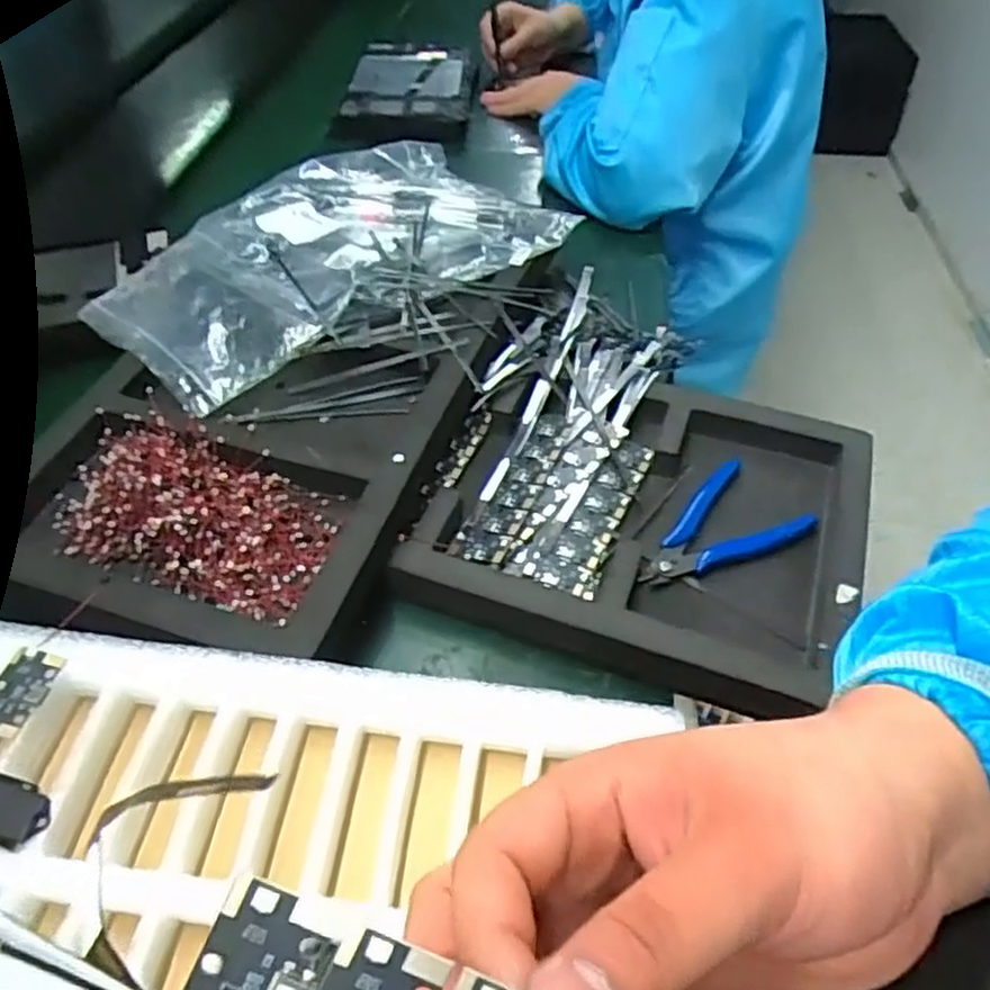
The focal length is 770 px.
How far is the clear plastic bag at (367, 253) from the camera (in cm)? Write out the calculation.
Edge pixels: (183, 409), (582, 219)
True size across the line of sight ≈ 34.6 cm
Apparent size = √((582 − 183)² + (409 − 219)²) = 442 px
Depth = focal length × true size / apparent size = 770 × 34.6 / 442 = 60.3 cm
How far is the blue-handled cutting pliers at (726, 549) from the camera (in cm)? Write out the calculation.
Edge pixels: (740, 461), (651, 586)
True size across the line of sight ≈ 9.1 cm
Apparent size = √((740 − 651)² + (586 − 461)²) = 153 px
Depth = focal length × true size / apparent size = 770 × 9.1 / 153 = 45.8 cm
